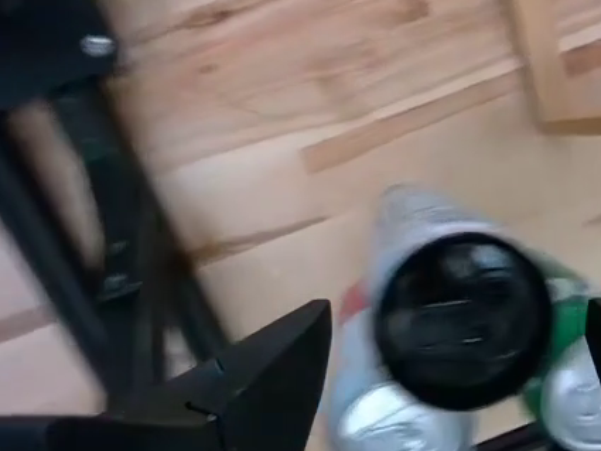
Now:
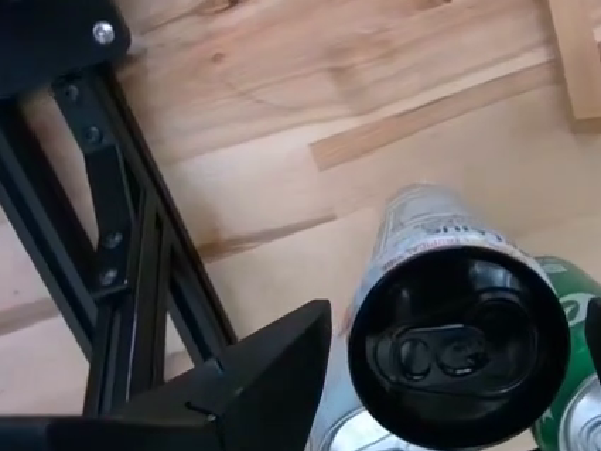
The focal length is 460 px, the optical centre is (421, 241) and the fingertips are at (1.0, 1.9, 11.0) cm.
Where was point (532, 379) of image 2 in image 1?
[526, 346]
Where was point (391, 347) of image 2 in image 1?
[405, 321]
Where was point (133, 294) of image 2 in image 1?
[137, 297]
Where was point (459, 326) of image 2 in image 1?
[465, 301]
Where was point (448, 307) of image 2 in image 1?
[455, 285]
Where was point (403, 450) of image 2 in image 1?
[411, 422]
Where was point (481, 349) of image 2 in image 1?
[484, 321]
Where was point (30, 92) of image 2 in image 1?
[21, 104]
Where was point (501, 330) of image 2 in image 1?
[501, 303]
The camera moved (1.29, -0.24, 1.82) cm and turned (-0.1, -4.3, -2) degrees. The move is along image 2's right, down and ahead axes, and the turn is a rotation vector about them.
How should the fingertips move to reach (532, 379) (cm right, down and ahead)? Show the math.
In image 1: (526, 346)
Lens distortion: small
With the camera's turn undone = (526, 346) rotated by (0.1, 4.3, 2) degrees = (559, 352)
Shift in x = 559 - 532 = 27 px
Pixels from centre = 559 - 421 = 138 px
Depth = (focal length * move right - pixels from centre * move ahead) / shift = (460 * 1.29 - 138 * 1.82) / 27 = (593.4 - 251.16) / 27 = 342.24 / 27 = 12.7 cm
Right of the camera = (x - centre x) * depth / focal length = (532 - 421) * 12.7 / 460 = 3.1 cm
Down from the camera = (y - centre y) * depth / focal length = (379 - 241) * 12.7 / 460 = 3.8 cm
Offset = (right, down, depth) - fingertips = (3.1, 3.8, 12.7) - (1.0, 1.9, 11.0) = (2.1, 1.9, 1.7) cm
Would the fingertips close on that exact spot? no
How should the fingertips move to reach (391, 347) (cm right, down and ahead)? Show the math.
In image 1: (405, 321)
Lens distortion: small
With the camera's turn undone = (405, 321) rotated by (0.1, 4.3, 2) degrees = (437, 320)
Shift in x = 437 - 391 = 46 px
Pixels from centre = 437 - 421 = 16 px
Depth = (focal length * move right - pixels from centre * move ahead) / shift = (460 * 1.29 - 16 * 1.82) / 46 = (593.4 - 29.12) / 46 = 564.28 / 46 = 12.3 cm
Right of the camera = (x - centre x) * depth / focal length = (391 - 421) * 12.3 / 460 = -0.8 cm
Down from the camera = (y - centre y) * depth / focal length = (347 - 241) * 12.3 / 460 = 2.8 cm
Offset = (right, down, depth) - fingertips = (-0.8, 2.8, 12.3) - (1.0, 1.9, 11.0) = (-1.8, 0.9, 1.3) cm
Would the fingertips close on that exact spot? maybe
